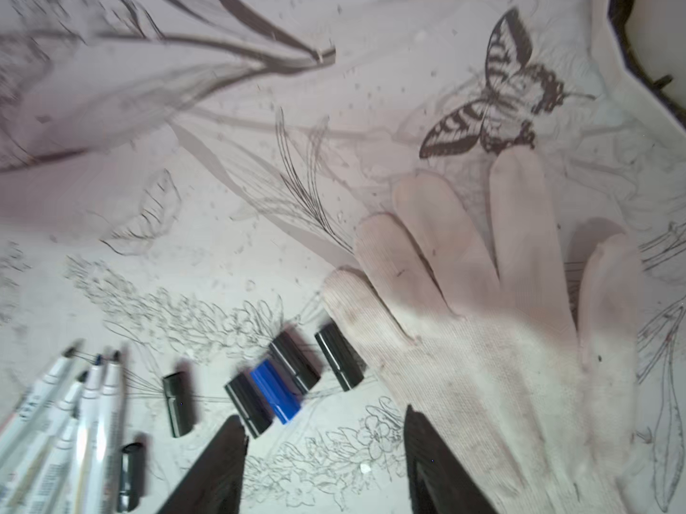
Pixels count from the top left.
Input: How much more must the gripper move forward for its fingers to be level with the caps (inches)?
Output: 3.0
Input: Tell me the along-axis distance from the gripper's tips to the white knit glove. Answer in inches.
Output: 3.0
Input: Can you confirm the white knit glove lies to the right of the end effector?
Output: yep
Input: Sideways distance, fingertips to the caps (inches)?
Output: left: 0.7
